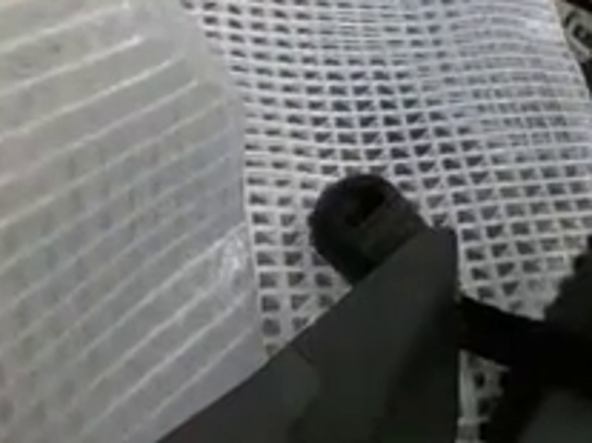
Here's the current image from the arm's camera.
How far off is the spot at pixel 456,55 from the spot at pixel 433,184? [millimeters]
23 millimeters

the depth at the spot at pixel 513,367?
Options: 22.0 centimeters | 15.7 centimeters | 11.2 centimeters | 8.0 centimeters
11.2 centimeters

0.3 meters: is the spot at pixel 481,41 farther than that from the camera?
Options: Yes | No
No

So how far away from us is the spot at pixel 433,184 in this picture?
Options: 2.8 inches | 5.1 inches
5.1 inches

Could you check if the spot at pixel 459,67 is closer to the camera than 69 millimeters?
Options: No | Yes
No

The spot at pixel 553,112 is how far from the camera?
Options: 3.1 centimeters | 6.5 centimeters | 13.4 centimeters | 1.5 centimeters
13.4 centimeters

